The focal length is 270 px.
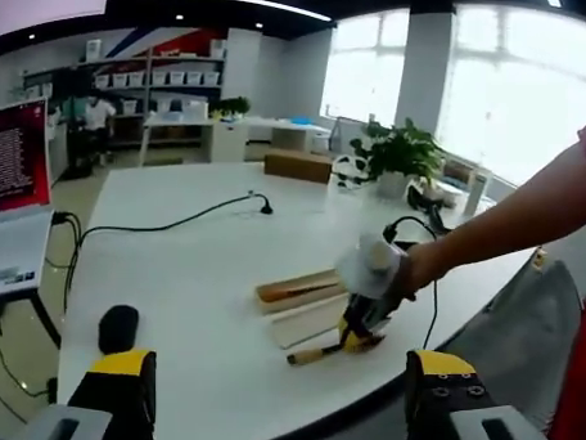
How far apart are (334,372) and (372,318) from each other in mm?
102

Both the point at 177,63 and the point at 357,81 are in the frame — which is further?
the point at 177,63

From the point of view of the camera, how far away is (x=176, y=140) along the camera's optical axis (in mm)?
4979

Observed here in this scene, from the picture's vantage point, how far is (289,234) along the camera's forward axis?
0.722 metres

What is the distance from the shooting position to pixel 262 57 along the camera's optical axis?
17.320 feet

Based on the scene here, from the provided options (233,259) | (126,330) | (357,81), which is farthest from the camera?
(357,81)

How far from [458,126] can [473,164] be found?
0.444 m

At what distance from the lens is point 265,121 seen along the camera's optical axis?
3.752m

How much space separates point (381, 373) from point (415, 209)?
875 millimetres

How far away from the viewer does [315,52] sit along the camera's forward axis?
4.582 meters

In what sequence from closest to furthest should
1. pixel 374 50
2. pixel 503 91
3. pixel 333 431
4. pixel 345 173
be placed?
pixel 333 431, pixel 345 173, pixel 503 91, pixel 374 50

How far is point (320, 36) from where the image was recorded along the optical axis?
4.387 m

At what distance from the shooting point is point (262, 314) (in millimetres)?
444

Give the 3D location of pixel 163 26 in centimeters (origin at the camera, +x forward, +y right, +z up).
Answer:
(425.5, -274.5, 418.0)

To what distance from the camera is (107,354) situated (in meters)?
0.292

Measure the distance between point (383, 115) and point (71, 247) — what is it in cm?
389.5

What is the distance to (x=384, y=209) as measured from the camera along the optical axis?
1.025 m

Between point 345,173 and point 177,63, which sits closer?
point 345,173

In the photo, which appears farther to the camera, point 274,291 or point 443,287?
point 443,287

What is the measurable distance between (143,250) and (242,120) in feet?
10.157

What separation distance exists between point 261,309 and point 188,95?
18.635ft

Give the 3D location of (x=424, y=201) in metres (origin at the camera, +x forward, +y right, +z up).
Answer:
(1.101, 0.580, 0.086)

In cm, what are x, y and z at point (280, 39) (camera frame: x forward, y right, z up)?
(524.1, -27.2, 413.5)
